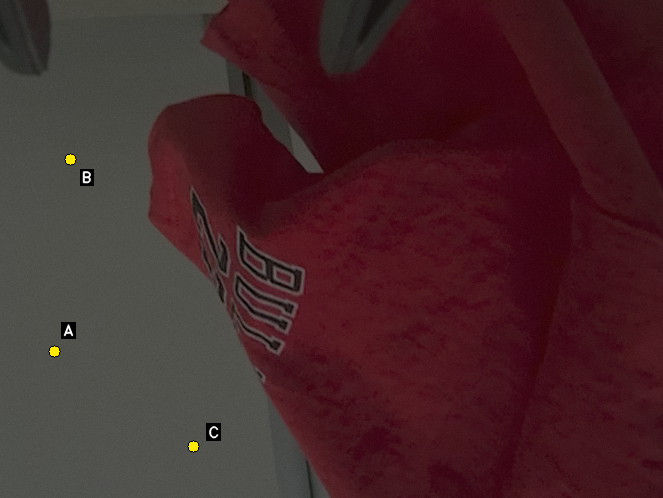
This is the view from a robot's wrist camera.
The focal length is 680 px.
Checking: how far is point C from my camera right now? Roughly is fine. 71 centimeters
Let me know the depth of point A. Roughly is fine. 68 centimeters
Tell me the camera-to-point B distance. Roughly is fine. 72 centimeters
